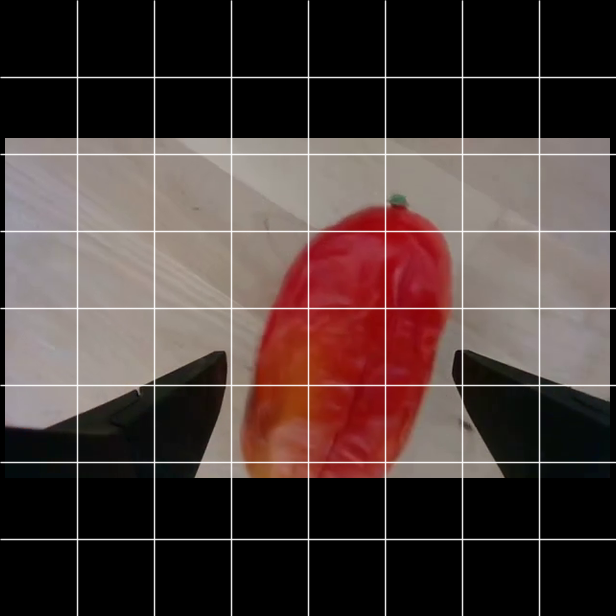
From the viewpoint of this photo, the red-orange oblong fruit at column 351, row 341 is 0.082 m away.
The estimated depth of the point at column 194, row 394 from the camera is 0.082 m.
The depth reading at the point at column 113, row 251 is 0.166 m.
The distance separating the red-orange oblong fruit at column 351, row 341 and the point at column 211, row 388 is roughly 0.045 m.
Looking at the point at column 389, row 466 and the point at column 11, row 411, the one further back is the point at column 11, row 411.
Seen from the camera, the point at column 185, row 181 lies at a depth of 0.152 m.
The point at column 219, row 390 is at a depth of 0.100 m.
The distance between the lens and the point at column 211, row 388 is 0.093 m.
